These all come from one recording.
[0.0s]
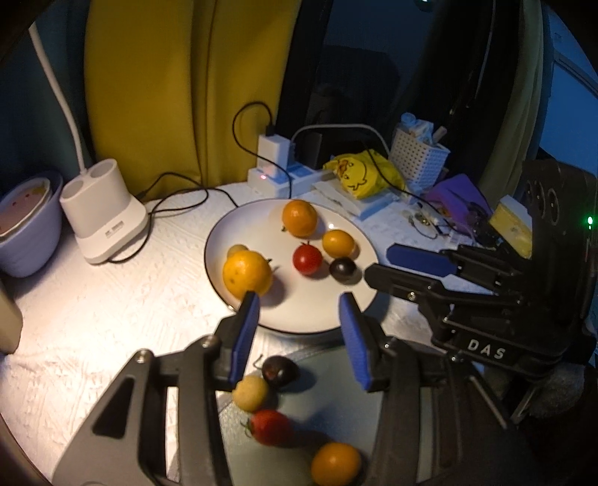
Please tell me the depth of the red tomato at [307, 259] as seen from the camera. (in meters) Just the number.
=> 0.215
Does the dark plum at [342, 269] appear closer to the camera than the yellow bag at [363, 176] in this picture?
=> yes
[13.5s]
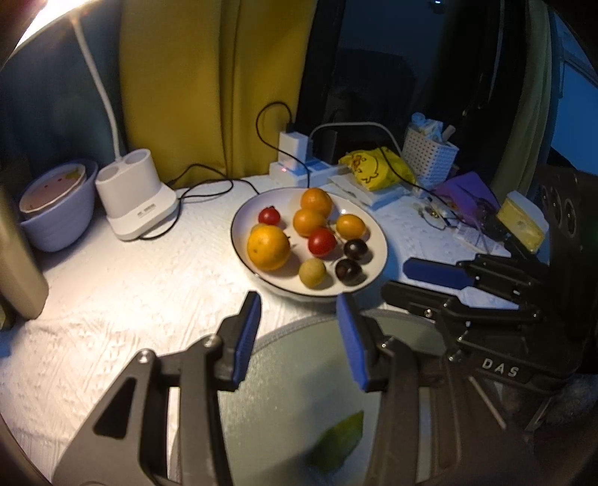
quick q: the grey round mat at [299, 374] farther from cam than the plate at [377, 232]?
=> no
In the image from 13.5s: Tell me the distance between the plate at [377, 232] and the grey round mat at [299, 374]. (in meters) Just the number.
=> 0.188
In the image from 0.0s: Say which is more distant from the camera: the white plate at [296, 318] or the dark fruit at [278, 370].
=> white plate
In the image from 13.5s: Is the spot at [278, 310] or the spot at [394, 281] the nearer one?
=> spot at [394, 281]
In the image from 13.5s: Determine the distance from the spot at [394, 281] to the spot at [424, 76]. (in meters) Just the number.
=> 0.749
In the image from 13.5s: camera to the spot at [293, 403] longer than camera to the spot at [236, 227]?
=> no
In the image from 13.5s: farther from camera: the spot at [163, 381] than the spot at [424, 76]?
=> no
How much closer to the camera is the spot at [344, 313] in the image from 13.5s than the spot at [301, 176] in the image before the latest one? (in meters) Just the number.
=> 0.241
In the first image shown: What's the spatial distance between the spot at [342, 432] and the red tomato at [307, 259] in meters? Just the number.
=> 0.158
